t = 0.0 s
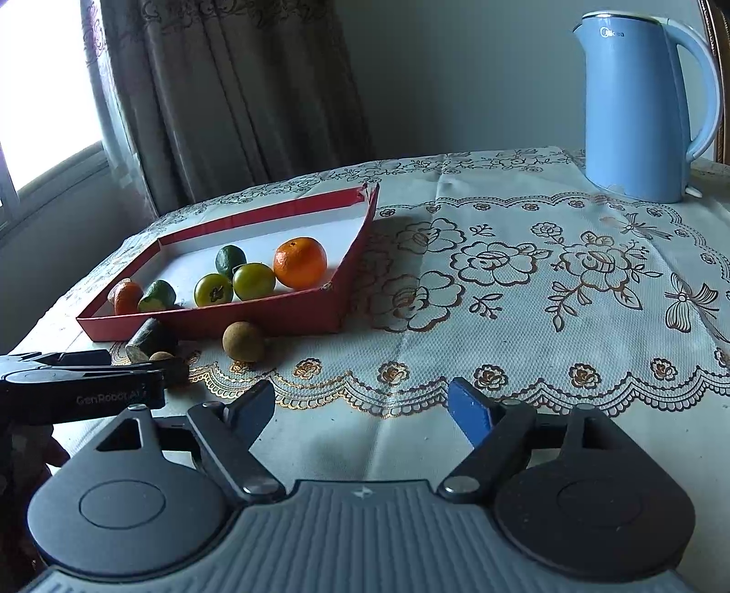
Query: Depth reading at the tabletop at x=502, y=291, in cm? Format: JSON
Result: {"answer_cm": 21.6}
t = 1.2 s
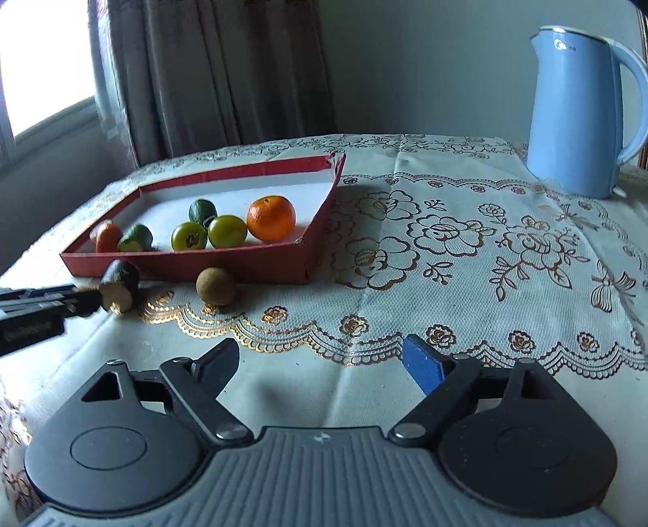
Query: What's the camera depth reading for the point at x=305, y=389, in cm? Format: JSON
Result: {"answer_cm": 14.9}
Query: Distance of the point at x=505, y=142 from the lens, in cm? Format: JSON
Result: {"answer_cm": 45.3}
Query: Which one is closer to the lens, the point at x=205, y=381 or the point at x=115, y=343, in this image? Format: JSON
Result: {"answer": "point at x=205, y=381"}
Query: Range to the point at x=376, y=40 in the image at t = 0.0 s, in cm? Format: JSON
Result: {"answer_cm": 94.9}
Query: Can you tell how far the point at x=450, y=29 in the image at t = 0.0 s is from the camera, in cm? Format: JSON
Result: {"answer_cm": 78.1}
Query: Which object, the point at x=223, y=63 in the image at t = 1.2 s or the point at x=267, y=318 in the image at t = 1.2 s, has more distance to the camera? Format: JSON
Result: {"answer": "point at x=223, y=63 in the image at t = 1.2 s"}
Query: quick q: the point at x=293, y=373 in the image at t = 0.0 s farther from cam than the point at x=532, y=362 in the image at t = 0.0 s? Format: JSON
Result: {"answer": true}
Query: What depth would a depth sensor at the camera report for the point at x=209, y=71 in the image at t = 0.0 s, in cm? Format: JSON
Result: {"answer_cm": 72.6}
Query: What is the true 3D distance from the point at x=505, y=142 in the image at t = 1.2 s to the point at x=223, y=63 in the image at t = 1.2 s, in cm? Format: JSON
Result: {"answer_cm": 84.8}
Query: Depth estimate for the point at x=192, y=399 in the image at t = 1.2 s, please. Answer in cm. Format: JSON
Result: {"answer_cm": 6.9}
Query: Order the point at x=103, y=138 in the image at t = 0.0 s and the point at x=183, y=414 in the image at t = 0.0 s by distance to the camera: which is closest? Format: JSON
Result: {"answer": "point at x=183, y=414 in the image at t = 0.0 s"}
